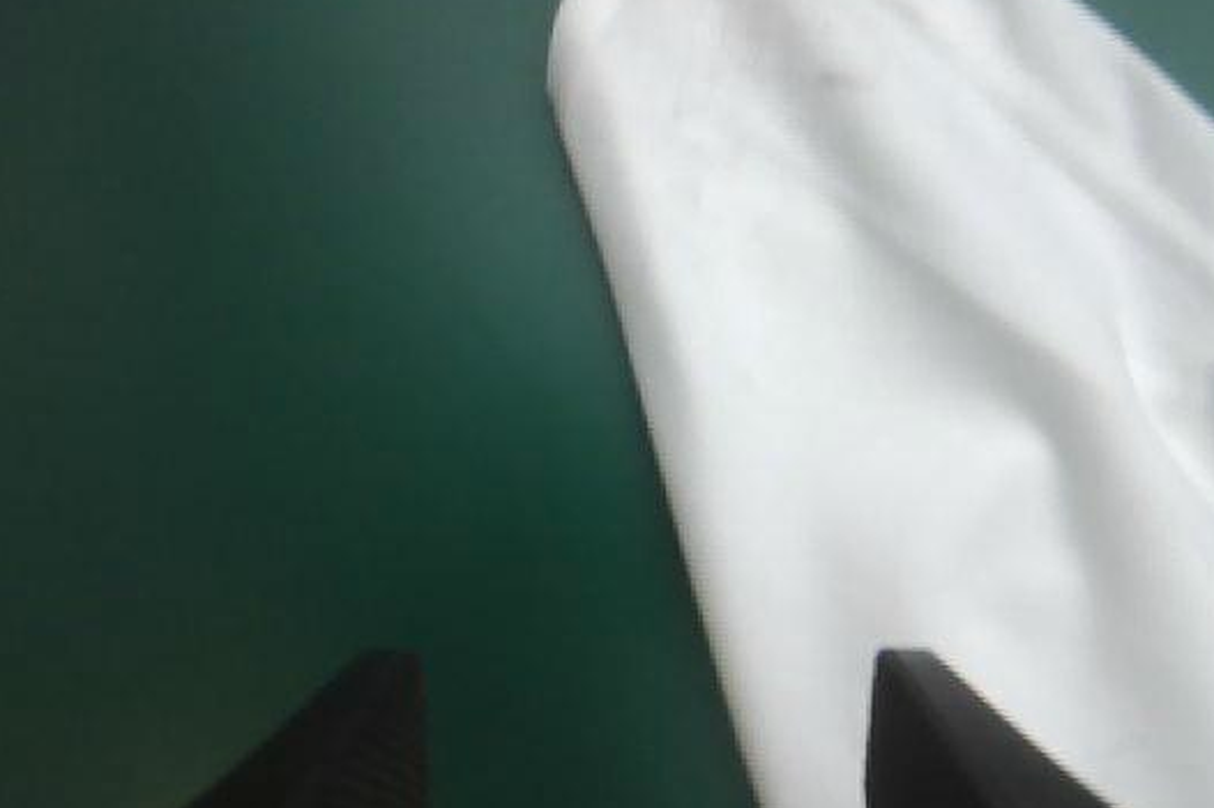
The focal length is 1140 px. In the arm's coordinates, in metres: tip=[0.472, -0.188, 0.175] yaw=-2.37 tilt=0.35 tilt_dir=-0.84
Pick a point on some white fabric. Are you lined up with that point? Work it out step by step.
White fabric: pixel (1014, 378)
Spot straight below the gripper: (646, 598)
Gap right in the picture ≈ 0.067 m
Gap up in the picture ≈ 0.038 m
Picture right, in the arm's axes = (cos(yaw), sin(yaw)) = (cos(-2.37), sin(-2.37)) = (-0.717, -0.697)
Picture up, in the arm's axes = (-sin(yaw), cos(yaw)) = (0.697, -0.717)
Move = gap right × picture right + gap up × picture up = 0.067 × (-0.717, -0.697) + 0.038 × (0.697, -0.717) = (-0.022, -0.074) m
Target = tip + move = (0.472, -0.188) + (-0.022, -0.074) = (0.450, -0.262) m
Distance to move = √((-0.022)² + (-0.074)²) = 0.077 m
Lined up (within 0.02 m)? 0.077 ≥ 0.02, so no
